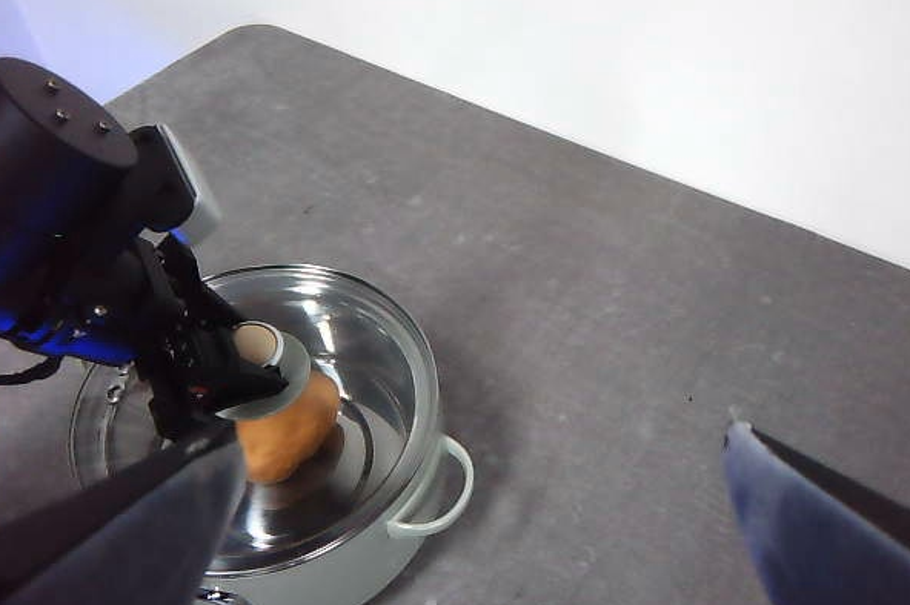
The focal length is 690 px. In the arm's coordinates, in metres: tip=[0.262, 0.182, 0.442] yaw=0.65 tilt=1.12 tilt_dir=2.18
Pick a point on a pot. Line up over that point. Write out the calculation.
Pot: at (335, 567)
Where the gripper would land: below the picture
Error right in the picture ≈ -0.063 m
Error up in the picture ≈ 0.101 m
Picture right, in the arm's axes = (cos(yaw), sin(yaw)) = (cos(0.65), sin(0.65)) = (0.796, 0.605)
Picture up, in the arm's axes = (-sin(yaw), cos(yaw)) = (-0.605, 0.796)
Move = error right × picture right + error up × picture up = -0.063 × (0.796, 0.605) + 0.101 × (-0.605, 0.796) = (-0.111, 0.042) m
New position = tip + move = (0.262, 0.182) + (-0.111, 0.042) = (0.151, 0.224) m
Length of the move = √((-0.111)² + 0.042²) = 0.119 m
Lined up before the move (within 0.02 m)? 0.119 ≥ 0.02, so no
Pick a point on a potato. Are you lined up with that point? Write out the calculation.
Potato: at (291, 427)
Where the gripper would land: below the picture
Error right in the picture ≈ -0.110 m
Error up in the picture ≈ 0.202 m
Picture right, in the arm's axes = (cos(yaw), sin(yaw)) = (cos(0.65), sin(0.65)) = (0.796, 0.605)
Picture up, in the arm's axes = (-sin(yaw), cos(yaw)) = (-0.605, 0.796)
Move = error right × picture right + error up × picture up = -0.110 × (0.796, 0.605) + 0.202 × (-0.605, 0.796) = (-0.210, 0.094) m
New position = tip + move = (0.262, 0.182) + (-0.210, 0.094) = (0.052, 0.276) m
Length of the move = √((-0.210)² + 0.094²) = 0.230 m
Lined up (within 0.02 m)? 0.230 ≥ 0.02, so no
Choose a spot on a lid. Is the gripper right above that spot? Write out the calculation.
Lid: at (368, 352)
Where the gripper would land: below the picture
Error right in the picture ≈ -0.063 m
Error up in the picture ≈ 0.265 m
Picture right, in the arm's axes = (cos(yaw), sin(yaw)) = (cos(0.65), sin(0.65)) = (0.796, 0.605)
Picture up, in the arm's axes = (-sin(yaw), cos(yaw)) = (-0.605, 0.796)
Move = error right × picture right + error up × picture up = -0.063 × (0.796, 0.605) + 0.265 × (-0.605, 0.796) = (-0.210, 0.173) m
New position = tip + move = (0.262, 0.182) + (-0.210, 0.173) = (0.052, 0.355) m
Length of the move = √((-0.210)² + 0.173²) = 0.272 m
Lined up (within 0.02 m)? 0.272 ≥ 0.02, so no
